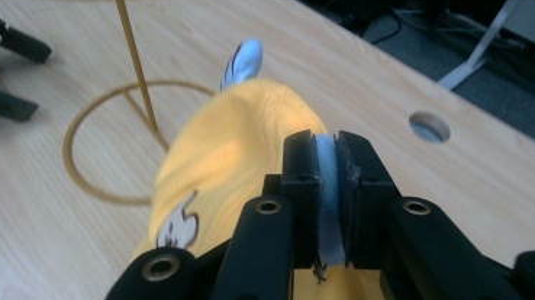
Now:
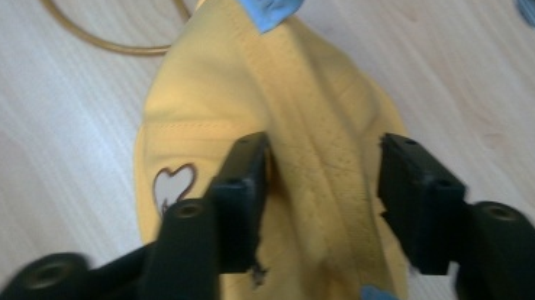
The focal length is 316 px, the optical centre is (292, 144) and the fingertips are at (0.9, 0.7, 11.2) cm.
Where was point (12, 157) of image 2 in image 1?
out of view
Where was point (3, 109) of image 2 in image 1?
[24, 267]
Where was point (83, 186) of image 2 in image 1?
out of view
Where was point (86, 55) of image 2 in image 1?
[105, 211]
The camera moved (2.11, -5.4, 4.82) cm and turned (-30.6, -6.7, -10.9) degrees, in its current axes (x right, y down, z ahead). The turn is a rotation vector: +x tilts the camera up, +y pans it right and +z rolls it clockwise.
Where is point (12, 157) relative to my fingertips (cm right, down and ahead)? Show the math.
Same point in image 1: out of view, so can't triangulate
Depth ≈ 19.8 cm
Right of the camera ≈ -17.7 cm
Down from the camera ≈ 0.8 cm
From the fingertips = (right, down, depth) − fingertips = (-17.7, 0.8, 19.8) − (0.9, 0.7, 11.2) = (-18.6, 0.1, 8.6) cm
Between the fingers? no
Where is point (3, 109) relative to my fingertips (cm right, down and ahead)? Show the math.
Same point in image 1: (24, 267)
Lens distortion: small
Without the rotation = (24, 267) rotated by (30.6, 6.7, 10.9) degrees = (85, 46)
Parallax in x = 85 − 3 = 82 px
Pixels from centre = 85 − 292 = -207 px
Depth = (focal length × move right − pixels from centre × move ahead) ÷ parallax = (316 × 2.11 − (-207) × 4.82) ÷ 82 = (666.76 − (-997.74)) ÷ 82 = 1664.5 ÷ 82 = 20.3 cm
Right of the camera = (x − centre x) × depth ÷ focal length = (3 − 292) × 20.3 ÷ 316 = -18.6 cm
Down from the camera = (y − centre y) × depth ÷ focal length = (109 − 144) × 20.3 ÷ 316 = -2.2 cm
From the fingertips = (right, down, depth) − fingertips = (-18.6, -2.2, 20.3) − (0.9, 0.7, 11.2) = (-19.5, -2.9, 9.1) cm
Between the fingers? no
